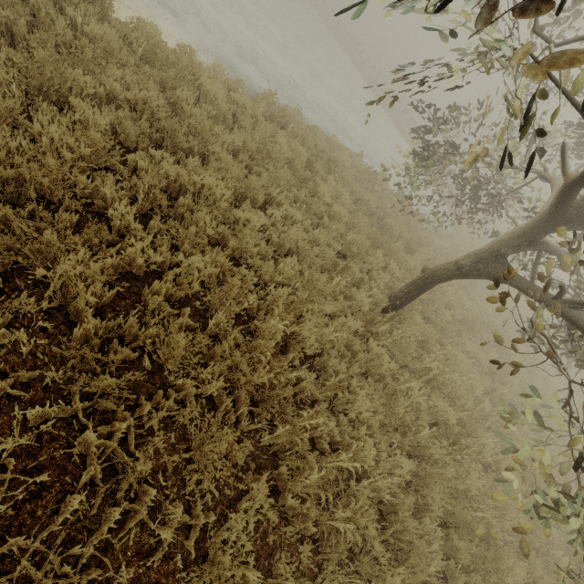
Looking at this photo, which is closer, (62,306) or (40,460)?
(40,460)

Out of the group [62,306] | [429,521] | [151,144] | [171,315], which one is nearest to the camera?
[62,306]

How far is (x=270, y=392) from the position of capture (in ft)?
11.5

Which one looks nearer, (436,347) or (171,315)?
(171,315)

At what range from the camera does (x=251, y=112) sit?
7570mm

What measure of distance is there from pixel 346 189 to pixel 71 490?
8044 mm

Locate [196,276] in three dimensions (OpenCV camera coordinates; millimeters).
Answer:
(-1209, -203, 3703)

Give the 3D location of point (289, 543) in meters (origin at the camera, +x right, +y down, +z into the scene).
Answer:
(-0.02, 2.73, 3.18)

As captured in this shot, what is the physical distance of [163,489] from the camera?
9.04 feet

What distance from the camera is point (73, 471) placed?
2449 mm

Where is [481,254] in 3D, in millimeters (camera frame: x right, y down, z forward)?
(3419, -684, 5273)

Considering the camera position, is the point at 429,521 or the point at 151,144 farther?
the point at 151,144

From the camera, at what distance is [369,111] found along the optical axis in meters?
24.6

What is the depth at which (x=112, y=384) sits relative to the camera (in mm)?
2611

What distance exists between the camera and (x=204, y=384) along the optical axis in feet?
10.9

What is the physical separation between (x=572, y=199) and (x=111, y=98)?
23.3ft

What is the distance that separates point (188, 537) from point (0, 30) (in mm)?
6883

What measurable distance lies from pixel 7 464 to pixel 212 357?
189 centimetres

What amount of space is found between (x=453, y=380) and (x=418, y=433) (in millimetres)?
2270

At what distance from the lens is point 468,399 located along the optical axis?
6848 mm

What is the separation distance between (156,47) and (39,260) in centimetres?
557

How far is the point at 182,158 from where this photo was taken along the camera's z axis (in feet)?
16.7

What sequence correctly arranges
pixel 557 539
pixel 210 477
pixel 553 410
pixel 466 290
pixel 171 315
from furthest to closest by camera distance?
pixel 466 290
pixel 553 410
pixel 557 539
pixel 171 315
pixel 210 477
